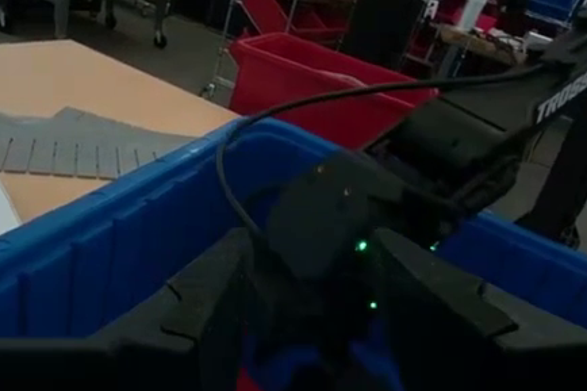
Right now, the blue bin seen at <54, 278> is 0.17 metres from the gripper tips.
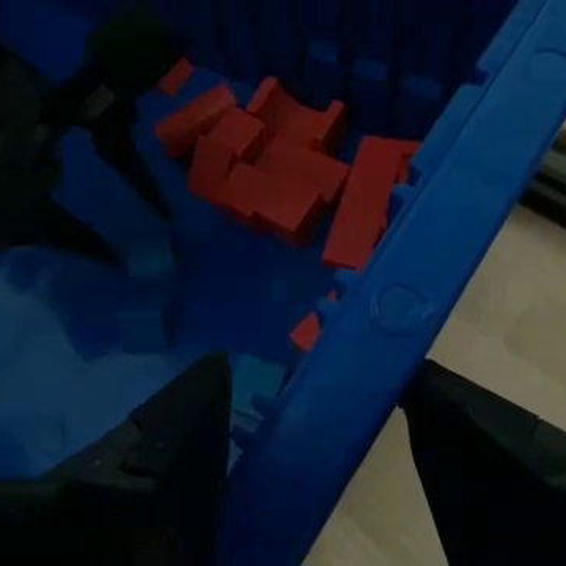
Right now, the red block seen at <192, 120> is 0.28 metres from the gripper tips.
